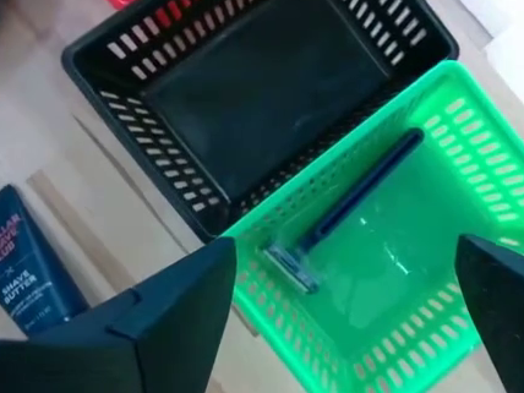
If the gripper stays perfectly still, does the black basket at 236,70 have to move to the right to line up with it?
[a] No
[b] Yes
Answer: [b]
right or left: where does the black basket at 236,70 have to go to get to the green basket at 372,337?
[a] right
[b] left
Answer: [a]
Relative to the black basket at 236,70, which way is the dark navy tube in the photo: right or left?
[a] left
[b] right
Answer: [a]
